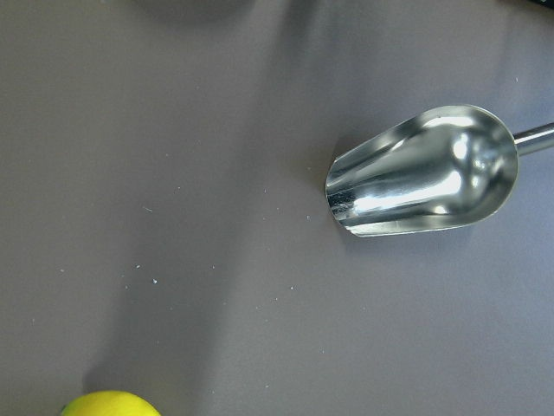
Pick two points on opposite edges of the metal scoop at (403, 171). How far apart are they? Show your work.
True size: about 15.1 cm
Opposite edges: (326, 180), (518, 160)
Size in pixels = sqrt((518 - 326)^2 + (180 - 160)^2) = 193 px
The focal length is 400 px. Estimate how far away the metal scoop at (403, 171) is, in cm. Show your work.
Distance from the camera = focal length * true size / size in pixels = 400 * 15.1 / 193 = 31.3 cm
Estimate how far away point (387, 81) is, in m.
0.35
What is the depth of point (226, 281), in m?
0.34
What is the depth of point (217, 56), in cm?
34.9
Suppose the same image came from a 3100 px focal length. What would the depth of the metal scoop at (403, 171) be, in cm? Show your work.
Distance from the camera = focal length * true size / size in pixels = 3100 * 15.1 / 193 = 242.5 cm
